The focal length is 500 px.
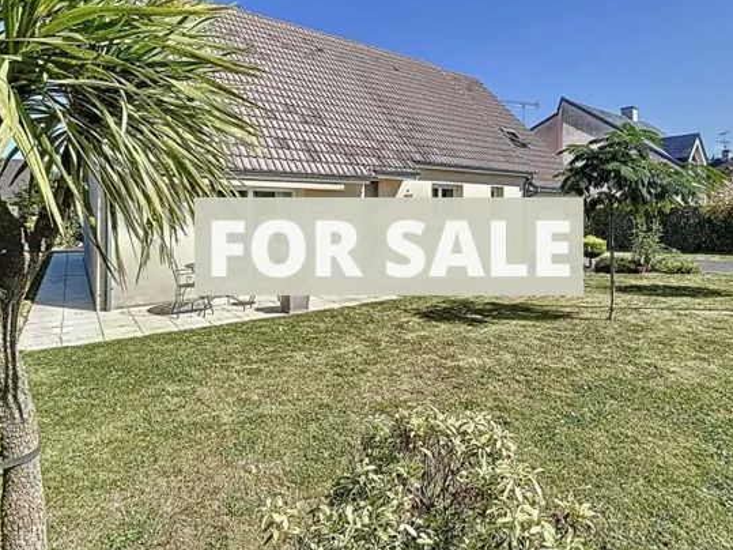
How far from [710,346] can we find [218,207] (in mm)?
10855

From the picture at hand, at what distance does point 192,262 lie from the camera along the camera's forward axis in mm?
15423

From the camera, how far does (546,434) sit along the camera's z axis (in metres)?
6.78

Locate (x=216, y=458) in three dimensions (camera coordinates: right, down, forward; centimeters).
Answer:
(-184, 225, 640)

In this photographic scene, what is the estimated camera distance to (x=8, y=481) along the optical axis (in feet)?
13.5

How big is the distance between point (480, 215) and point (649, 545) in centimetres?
1698

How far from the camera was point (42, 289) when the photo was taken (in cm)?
1861

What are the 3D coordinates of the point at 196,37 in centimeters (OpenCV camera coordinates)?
(-130, -184, 379)

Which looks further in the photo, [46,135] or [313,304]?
[313,304]

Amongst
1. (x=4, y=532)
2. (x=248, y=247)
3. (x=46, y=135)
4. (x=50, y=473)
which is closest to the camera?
(x=46, y=135)

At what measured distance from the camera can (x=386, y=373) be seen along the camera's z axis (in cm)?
945

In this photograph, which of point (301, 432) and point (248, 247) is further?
point (248, 247)

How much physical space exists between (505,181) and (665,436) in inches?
743

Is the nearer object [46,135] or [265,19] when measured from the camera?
[46,135]

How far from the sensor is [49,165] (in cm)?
312

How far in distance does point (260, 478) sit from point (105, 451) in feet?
7.07

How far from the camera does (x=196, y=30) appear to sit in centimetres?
439

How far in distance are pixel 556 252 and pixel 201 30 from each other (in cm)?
1671

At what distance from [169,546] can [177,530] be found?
244 millimetres

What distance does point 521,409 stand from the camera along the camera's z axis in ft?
25.2

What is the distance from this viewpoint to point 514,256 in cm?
1857

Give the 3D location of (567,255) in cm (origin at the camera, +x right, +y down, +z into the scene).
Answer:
(758, -77, 1827)

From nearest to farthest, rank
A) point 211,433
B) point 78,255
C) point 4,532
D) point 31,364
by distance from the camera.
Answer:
point 4,532 < point 211,433 < point 31,364 < point 78,255
